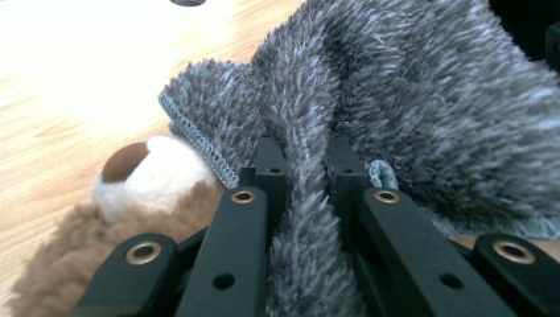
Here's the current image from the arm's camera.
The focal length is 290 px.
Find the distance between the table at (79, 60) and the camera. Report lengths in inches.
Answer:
11.2
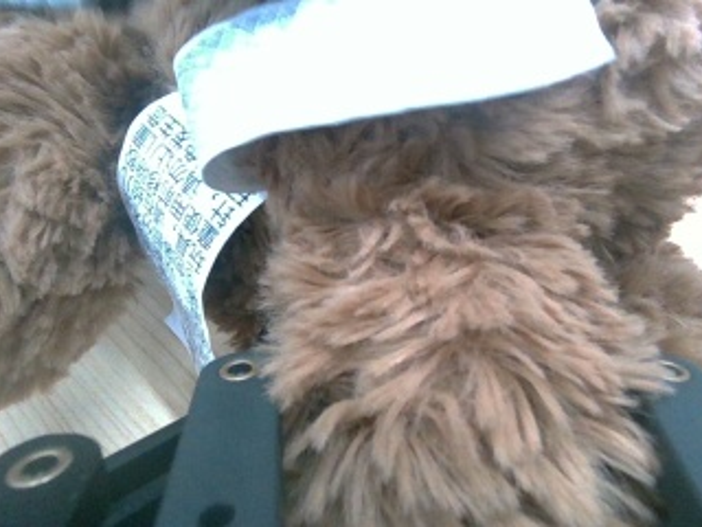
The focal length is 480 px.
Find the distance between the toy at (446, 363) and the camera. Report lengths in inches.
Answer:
2.6
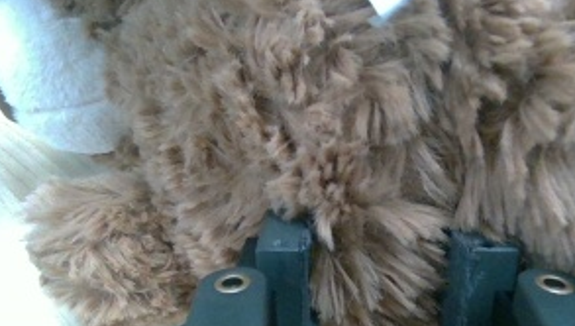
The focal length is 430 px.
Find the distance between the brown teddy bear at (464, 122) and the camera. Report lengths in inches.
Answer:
2.9
